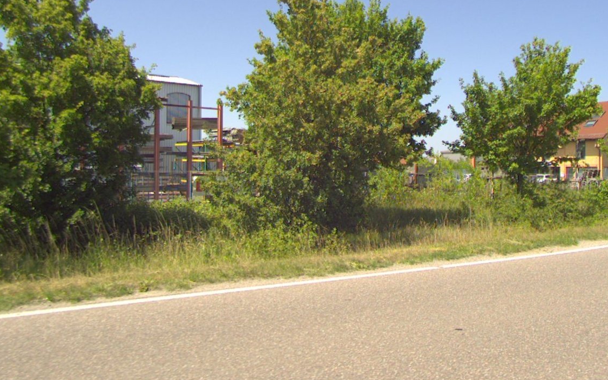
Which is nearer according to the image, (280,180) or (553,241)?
(553,241)

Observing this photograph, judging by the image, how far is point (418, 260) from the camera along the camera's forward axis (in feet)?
26.4

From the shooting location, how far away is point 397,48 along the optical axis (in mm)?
18681

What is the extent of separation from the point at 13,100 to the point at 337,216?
27.2 ft

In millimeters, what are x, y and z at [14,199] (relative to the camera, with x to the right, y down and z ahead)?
(-6995, 215, 12748)

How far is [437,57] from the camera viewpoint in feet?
63.3

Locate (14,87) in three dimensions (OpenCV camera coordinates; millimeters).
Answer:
(-7176, -2456, 12941)

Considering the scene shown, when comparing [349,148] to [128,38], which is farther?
[128,38]

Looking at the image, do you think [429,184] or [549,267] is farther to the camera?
[429,184]

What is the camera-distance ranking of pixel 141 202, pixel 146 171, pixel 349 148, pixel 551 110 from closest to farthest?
1. pixel 349 148
2. pixel 141 202
3. pixel 551 110
4. pixel 146 171

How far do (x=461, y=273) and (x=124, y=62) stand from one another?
451 inches

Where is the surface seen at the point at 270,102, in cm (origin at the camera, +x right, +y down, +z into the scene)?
(-87, -220, 1381)

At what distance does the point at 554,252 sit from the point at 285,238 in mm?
4644

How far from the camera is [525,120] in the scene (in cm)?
1877

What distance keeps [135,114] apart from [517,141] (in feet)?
44.5

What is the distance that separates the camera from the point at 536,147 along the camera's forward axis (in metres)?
18.8

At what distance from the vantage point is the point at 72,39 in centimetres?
1503

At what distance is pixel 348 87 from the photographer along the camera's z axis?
12.0 meters

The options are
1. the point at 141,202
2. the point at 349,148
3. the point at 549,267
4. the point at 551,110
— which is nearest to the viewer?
the point at 549,267

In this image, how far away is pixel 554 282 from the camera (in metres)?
6.68

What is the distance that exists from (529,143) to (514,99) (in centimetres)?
208

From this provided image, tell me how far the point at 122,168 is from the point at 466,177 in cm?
2354

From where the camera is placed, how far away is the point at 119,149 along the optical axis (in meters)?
14.1
